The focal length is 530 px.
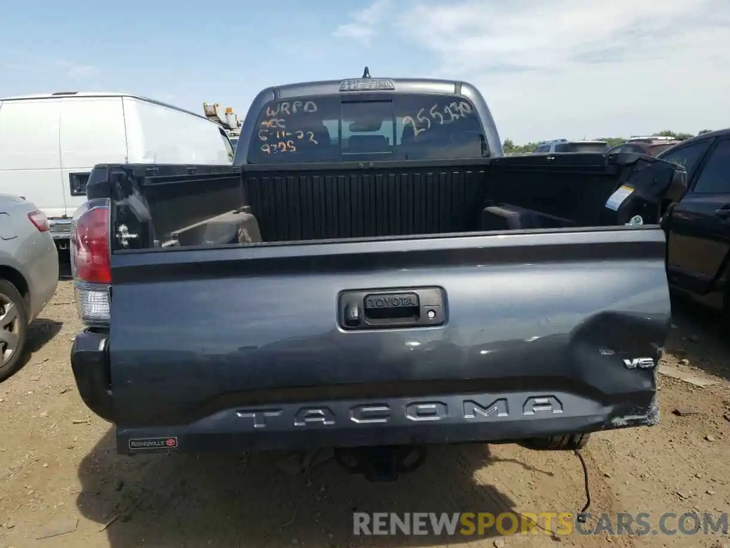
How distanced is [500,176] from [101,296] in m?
2.48

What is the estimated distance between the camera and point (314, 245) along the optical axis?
72.4 inches

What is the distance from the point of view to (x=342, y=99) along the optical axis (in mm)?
3950

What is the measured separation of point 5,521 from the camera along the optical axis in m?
2.55

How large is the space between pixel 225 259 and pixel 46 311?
5.14 meters

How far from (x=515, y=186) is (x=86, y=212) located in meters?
2.35

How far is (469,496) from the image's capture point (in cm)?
264

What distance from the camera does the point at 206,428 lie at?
183cm

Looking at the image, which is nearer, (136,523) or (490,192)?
(136,523)

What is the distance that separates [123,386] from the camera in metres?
1.78

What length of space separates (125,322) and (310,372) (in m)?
0.65

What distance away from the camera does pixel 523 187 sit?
3118 millimetres

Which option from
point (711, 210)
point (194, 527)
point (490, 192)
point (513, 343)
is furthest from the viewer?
point (711, 210)

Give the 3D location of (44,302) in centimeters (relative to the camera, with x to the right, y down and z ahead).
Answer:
(-288, 26, 475)

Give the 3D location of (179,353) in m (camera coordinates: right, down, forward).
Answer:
(-0.62, 0.26, 1.77)

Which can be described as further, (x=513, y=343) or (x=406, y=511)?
(x=406, y=511)

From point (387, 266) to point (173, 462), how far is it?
6.50 feet

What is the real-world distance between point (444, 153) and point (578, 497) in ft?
8.13

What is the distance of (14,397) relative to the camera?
12.8ft

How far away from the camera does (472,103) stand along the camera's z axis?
4.01 metres

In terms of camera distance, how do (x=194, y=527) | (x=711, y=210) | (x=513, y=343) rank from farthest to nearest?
(x=711, y=210), (x=194, y=527), (x=513, y=343)

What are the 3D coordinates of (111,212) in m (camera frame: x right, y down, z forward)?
(-0.88, -0.21, 1.84)

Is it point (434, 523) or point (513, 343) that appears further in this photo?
point (434, 523)
